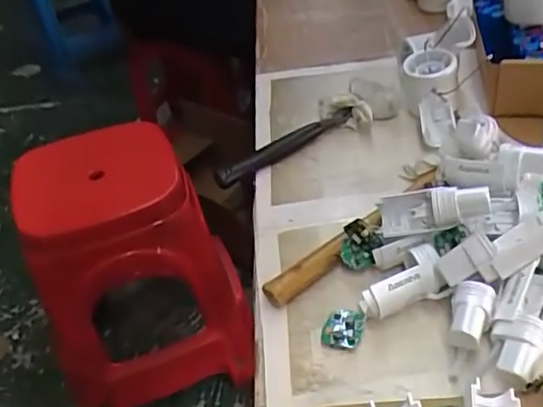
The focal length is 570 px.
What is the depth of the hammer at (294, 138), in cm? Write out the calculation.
Edges: (214, 174), (367, 103)
Real span across the line of sight: about 17.8 cm
Span in pixels = sqrt((367 - 214)^2 + (174 - 103)^2) = 169 px
Distance = focal length * real span / span in pixels = 570 * 17.8 / 169 = 60.0 cm
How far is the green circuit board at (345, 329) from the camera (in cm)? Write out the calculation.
Edges: (321, 329), (363, 329)
Real span across the line of sight: about 3.2 cm
Span in pixels = 363 - 321 = 42 px
Distance = focal length * real span / span in pixels = 570 * 3.2 / 42 = 43.4 cm
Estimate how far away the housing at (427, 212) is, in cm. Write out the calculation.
Edges: (381, 218), (490, 199)
Real span across the line of sight: about 8.7 cm
Span in pixels = sqrt((490 - 381)^2 + (218 - 199)^2) = 111 px
Distance = focal length * real span / span in pixels = 570 * 8.7 / 111 = 44.7 cm
